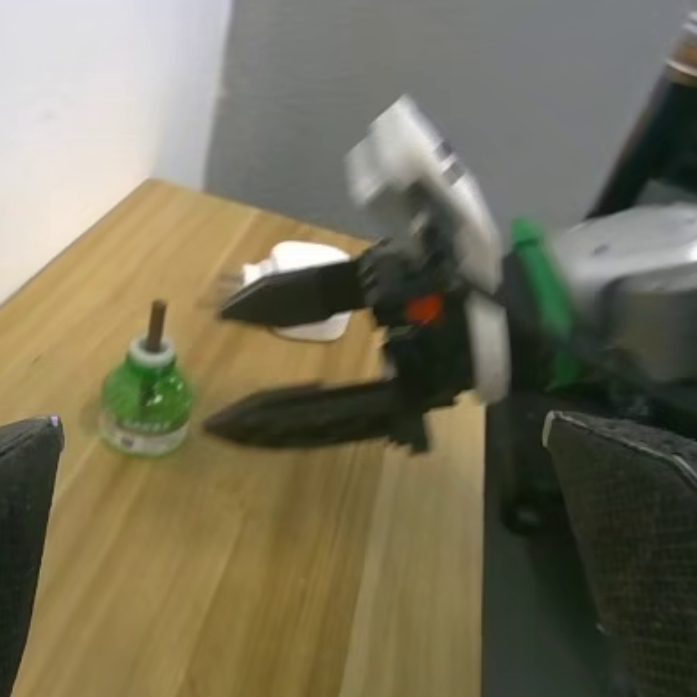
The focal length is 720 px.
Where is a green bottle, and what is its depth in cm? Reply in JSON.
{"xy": [148, 396], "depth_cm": 34.7}
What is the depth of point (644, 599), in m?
0.08
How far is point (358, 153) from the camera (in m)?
0.26
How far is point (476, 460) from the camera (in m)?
0.40
